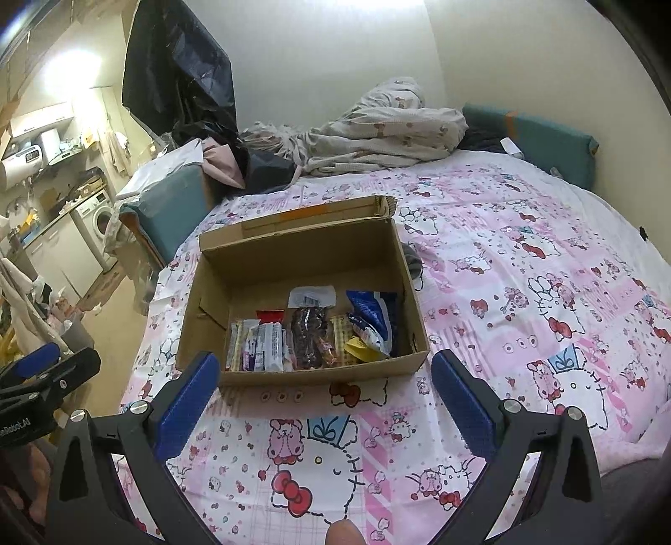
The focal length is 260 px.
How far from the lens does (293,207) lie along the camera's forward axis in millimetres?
786

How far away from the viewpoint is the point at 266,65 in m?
1.202

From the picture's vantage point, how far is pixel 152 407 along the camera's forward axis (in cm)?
6.5

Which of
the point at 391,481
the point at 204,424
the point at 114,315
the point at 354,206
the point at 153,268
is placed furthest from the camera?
the point at 114,315

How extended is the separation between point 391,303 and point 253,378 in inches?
8.06

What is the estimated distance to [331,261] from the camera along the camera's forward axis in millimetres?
386

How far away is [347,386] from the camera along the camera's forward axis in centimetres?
30.5

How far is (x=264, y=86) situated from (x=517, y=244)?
1.661m

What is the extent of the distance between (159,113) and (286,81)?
0.811 metres

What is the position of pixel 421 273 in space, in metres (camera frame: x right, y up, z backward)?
(0.163, 0.009, -0.415)

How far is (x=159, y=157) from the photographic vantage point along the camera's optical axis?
931 millimetres

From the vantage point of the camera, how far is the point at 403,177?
80.6 centimetres

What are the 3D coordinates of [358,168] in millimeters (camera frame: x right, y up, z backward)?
(131, 430, -936)

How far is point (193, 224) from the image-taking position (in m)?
0.789

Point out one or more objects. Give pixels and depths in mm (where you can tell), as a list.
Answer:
- dark packet (310,329): 346 mm
- blue bag (375,319): 311 mm
- open cardboard box (302,260): 380 mm
- dark sock (412,261)

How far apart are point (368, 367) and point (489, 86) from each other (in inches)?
64.87

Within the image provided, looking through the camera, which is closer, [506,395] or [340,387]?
[506,395]

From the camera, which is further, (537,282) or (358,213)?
(358,213)
